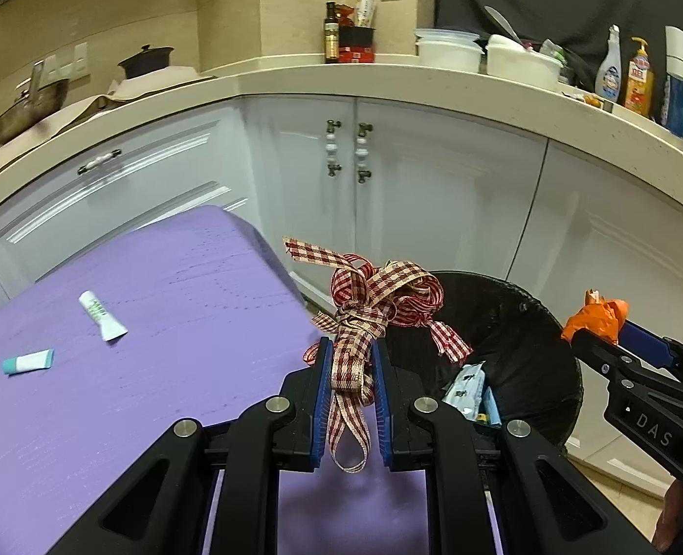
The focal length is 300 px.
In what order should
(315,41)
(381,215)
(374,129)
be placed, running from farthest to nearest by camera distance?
(315,41), (381,215), (374,129)

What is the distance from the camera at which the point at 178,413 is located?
6.43 inches

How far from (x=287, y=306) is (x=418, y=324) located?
0.129 meters

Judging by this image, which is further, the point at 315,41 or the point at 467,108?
the point at 315,41

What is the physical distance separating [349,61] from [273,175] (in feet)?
1.696

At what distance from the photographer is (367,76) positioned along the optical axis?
1.366 ft

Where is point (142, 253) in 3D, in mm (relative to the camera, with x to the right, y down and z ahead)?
(-243, -29, 308)

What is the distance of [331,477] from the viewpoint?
0.138 metres

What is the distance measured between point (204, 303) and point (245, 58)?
0.932 m

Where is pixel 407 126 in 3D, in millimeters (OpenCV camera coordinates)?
(108, -254, 454)

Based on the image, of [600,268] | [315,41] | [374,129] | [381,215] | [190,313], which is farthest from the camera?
[315,41]

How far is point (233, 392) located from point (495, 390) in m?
0.376

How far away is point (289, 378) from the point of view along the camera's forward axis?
3.75 inches

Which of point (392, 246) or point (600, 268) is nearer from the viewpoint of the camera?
point (600, 268)

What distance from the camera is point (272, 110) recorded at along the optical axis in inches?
25.81

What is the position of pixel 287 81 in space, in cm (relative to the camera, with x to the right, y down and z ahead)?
(-12.2, -42.1, 54.5)

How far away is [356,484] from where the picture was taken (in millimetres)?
135

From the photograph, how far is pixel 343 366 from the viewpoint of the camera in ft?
0.378

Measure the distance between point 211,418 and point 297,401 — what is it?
4.64 inches

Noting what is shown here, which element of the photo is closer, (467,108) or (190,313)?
(190,313)

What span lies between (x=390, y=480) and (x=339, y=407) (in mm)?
65

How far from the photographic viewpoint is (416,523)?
0.376ft

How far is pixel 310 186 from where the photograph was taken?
0.704m
